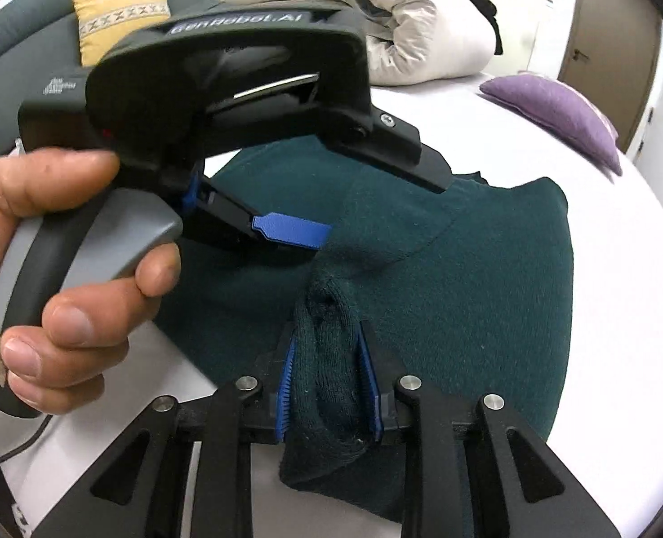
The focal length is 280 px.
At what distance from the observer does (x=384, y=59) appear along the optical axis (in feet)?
1.372

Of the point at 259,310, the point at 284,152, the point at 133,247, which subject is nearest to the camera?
the point at 133,247

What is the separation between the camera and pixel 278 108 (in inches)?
3.36

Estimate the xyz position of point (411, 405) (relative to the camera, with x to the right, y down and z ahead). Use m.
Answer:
(0.023, 0.040, 0.071)

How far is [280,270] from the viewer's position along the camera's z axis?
15.4 cm

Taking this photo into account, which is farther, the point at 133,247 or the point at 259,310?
the point at 259,310

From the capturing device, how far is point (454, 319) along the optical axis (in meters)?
0.122

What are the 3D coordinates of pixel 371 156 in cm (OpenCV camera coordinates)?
(1.6, -4.3, 10.0)

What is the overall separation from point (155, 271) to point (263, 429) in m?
0.062

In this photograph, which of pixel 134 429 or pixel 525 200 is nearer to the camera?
pixel 134 429

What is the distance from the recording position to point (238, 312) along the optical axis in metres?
0.142

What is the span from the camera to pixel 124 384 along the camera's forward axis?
124 millimetres

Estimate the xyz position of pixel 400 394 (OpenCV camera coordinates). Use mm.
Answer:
(20, 37, 75)

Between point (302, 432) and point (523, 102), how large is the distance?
0.609 m

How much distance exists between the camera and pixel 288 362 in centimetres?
9.3

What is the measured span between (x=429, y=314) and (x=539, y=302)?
6.8 cm

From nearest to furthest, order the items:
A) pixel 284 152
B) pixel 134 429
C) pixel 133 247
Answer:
pixel 134 429
pixel 133 247
pixel 284 152

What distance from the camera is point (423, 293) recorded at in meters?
0.132

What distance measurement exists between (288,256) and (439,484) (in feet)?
0.453

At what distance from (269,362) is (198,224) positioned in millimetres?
79

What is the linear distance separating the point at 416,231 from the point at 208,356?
0.443ft

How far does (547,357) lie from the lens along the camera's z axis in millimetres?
101
